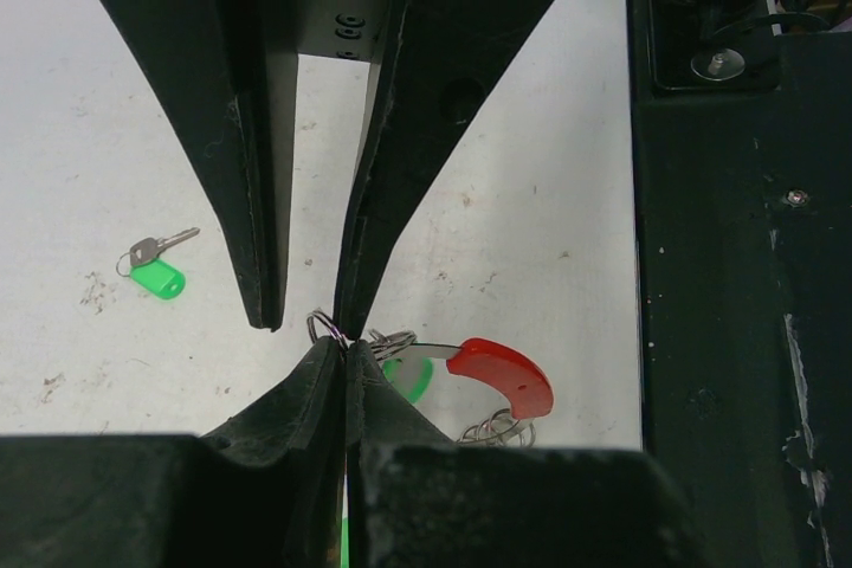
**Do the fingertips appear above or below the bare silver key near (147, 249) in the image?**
Below

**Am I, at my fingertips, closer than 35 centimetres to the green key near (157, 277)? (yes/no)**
Yes

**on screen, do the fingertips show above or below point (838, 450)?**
Above

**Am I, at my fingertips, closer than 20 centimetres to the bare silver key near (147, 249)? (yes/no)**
No

